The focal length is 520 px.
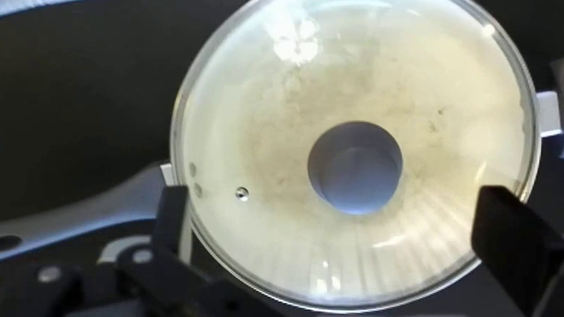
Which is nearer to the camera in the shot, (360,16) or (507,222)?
(507,222)

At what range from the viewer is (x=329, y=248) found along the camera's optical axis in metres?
0.477

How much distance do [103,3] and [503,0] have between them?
337 millimetres

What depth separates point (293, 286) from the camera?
1.516 ft

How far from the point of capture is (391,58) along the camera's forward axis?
44.9 centimetres

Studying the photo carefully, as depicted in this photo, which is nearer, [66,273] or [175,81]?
[66,273]

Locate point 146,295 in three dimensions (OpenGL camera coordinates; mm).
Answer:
(-27, -27, -102)

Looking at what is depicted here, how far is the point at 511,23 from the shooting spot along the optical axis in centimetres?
45.1

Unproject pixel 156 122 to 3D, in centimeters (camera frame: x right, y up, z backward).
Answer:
(-11.7, 3.3, -47.7)

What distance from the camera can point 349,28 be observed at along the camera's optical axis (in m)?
0.432

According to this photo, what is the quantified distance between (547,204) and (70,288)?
0.476 m

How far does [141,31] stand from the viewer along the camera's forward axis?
45.6cm

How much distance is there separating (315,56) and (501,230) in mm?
319

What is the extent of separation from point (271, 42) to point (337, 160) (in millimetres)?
117

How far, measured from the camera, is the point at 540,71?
1.503 ft

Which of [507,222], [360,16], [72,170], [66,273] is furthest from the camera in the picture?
[72,170]

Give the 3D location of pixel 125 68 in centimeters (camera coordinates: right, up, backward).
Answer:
(-14.2, 8.1, -46.5)

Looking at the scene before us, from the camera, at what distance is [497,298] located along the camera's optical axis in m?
0.517

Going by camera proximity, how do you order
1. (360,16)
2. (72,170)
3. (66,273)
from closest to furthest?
(66,273) → (360,16) → (72,170)

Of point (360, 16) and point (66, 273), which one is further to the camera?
point (360, 16)

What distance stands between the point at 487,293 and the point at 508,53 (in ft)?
0.796

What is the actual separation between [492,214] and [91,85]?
1.314 feet

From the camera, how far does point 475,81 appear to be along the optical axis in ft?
1.388
